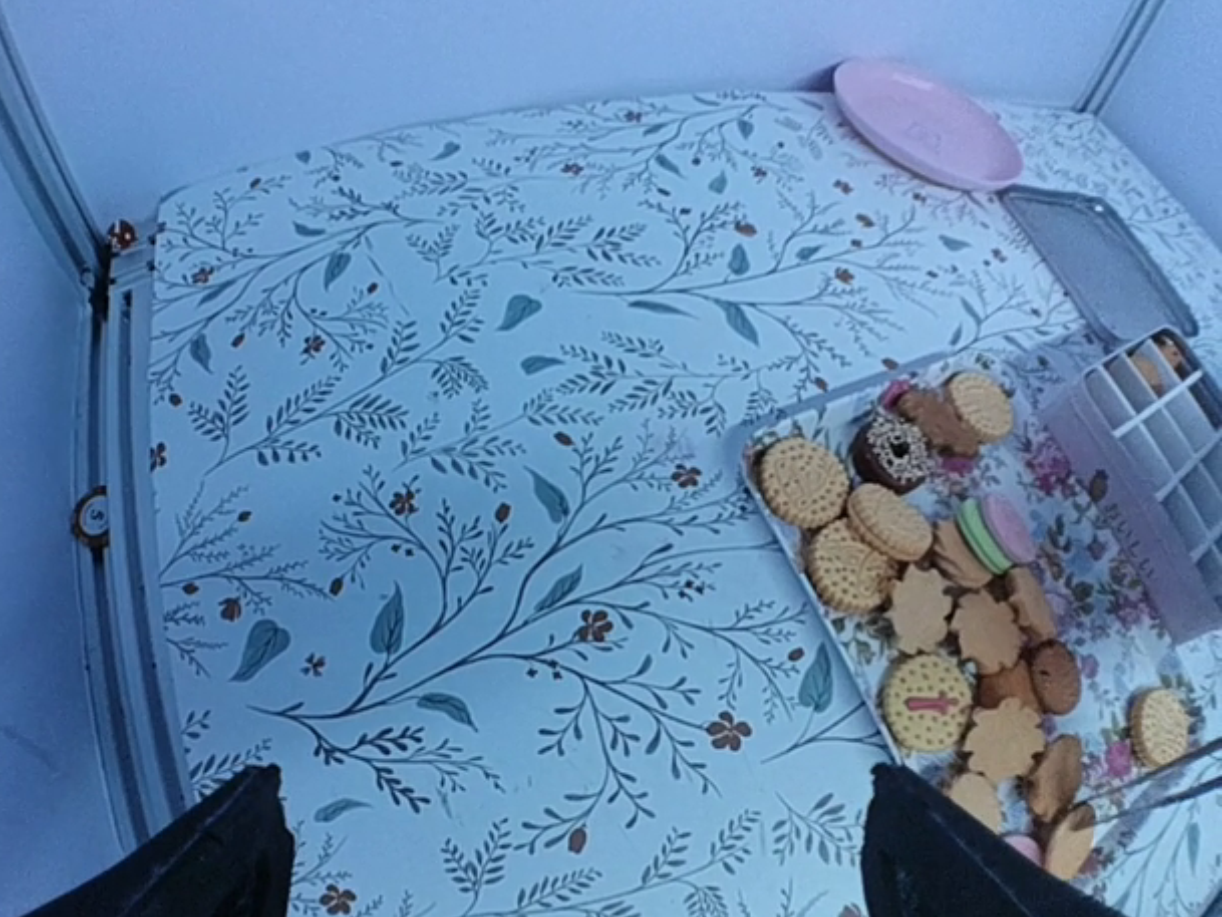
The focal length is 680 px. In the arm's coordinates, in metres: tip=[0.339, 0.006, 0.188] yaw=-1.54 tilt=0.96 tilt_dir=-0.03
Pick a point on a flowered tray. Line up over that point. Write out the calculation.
Flowered tray: at (1108, 623)
Spot straight below the gripper: (538, 816)
Gap right in the picture ≈ 0.328 m
Gap up in the picture ≈ 0.073 m
Picture right, in the arm's axes = (cos(yaw), sin(yaw)) = (cos(-1.54), sin(-1.54)) = (0.031, -1.000)
Picture up, in the arm's axes = (-sin(yaw), cos(yaw)) = (1.000, 0.031)
Move = gap right × picture right + gap up × picture up = 0.328 × (0.031, -1.000) + 0.073 × (1.000, 0.031) = (0.083, -0.326) m
Goal = tip + move = (0.339, 0.006) + (0.083, -0.326) = (0.422, -0.320) m
Distance to move = √(0.083² + (-0.326)²) = 0.336 m
Lined up to begin with (within 0.02 m)? 0.336 ≥ 0.02, so no
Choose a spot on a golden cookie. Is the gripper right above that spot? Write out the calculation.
Golden cookie: at (801, 476)
Spot straight below the gripper: (538, 816)
Gap right in the picture ≈ 0.126 m
Gap up in the picture ≈ 0.155 m
Picture right, in the arm's axes = (cos(yaw), sin(yaw)) = (cos(-1.54), sin(-1.54)) = (0.031, -1.000)
Picture up, in the arm's axes = (-sin(yaw), cos(yaw)) = (1.000, 0.031)
Move = gap right × picture right + gap up × picture up = 0.126 × (0.031, -1.000) + 0.155 × (1.000, 0.031) = (0.159, -0.121) m
Goal = tip + move = (0.339, 0.006) + (0.159, -0.121) = (0.498, -0.115) m
Distance to move = √(0.159² + (-0.121)²) = 0.200 m
Lined up (within 0.02 m)? 0.200 ≥ 0.02, so no
